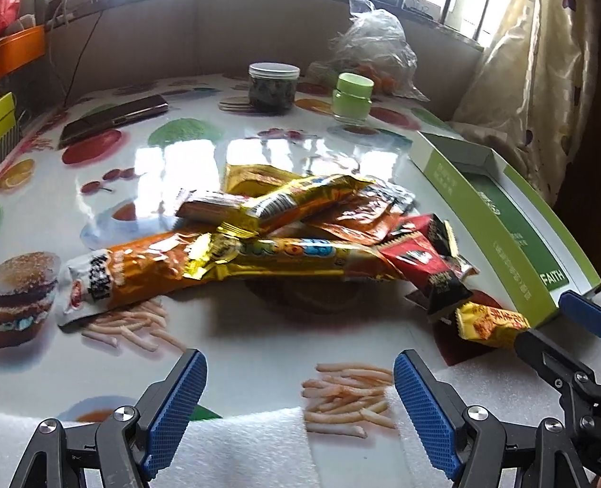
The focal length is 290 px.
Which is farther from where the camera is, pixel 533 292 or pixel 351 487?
pixel 533 292

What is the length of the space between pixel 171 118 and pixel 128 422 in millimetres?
368

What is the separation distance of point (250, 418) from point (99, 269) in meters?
0.131

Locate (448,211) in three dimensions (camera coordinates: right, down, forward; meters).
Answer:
(0.146, -0.035, 0.264)

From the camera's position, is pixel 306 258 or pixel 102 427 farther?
pixel 306 258

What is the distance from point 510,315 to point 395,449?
0.393ft

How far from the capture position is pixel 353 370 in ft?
0.472

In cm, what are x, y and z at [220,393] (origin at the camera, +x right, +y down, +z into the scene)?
(-3.9, 7.3, 12.6)

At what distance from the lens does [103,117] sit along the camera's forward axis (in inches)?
12.45

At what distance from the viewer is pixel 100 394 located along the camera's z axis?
0.110 metres

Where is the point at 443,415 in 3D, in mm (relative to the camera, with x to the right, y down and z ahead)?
(42, 48, 66)

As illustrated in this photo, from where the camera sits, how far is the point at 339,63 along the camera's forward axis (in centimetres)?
49.3

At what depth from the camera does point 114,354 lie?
0.418ft

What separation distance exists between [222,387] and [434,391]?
3.91 inches

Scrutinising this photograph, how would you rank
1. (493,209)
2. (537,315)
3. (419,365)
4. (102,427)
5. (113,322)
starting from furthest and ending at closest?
(493,209) > (537,315) > (113,322) > (419,365) > (102,427)

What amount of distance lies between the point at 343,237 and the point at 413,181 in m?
0.150

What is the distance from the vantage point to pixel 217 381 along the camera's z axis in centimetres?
13.0

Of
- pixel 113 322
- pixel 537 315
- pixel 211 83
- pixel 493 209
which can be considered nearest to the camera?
pixel 113 322

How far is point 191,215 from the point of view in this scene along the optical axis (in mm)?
194

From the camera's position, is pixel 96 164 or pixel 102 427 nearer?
pixel 102 427

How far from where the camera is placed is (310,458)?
107 millimetres

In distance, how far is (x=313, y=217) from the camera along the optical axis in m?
0.206

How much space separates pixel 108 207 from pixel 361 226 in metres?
0.204
